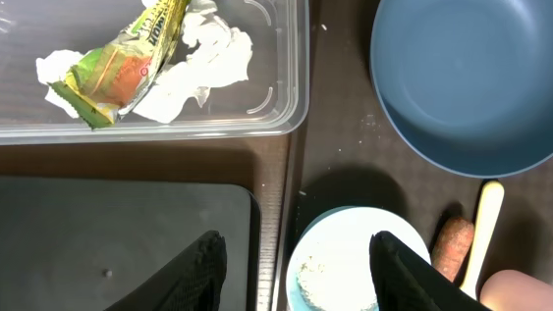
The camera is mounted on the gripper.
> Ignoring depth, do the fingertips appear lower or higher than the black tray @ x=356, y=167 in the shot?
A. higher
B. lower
B
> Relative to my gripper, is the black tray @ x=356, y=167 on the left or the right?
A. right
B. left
A
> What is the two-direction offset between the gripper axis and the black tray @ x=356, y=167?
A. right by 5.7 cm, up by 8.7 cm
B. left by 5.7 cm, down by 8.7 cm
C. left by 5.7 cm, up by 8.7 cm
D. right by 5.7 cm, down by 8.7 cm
D
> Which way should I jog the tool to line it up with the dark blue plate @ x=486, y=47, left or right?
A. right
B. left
A
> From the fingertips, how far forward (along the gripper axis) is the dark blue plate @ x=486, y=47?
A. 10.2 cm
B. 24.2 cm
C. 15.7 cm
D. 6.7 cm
B
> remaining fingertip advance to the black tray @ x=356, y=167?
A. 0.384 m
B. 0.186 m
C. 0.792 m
B
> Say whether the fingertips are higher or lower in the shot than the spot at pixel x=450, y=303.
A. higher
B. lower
A
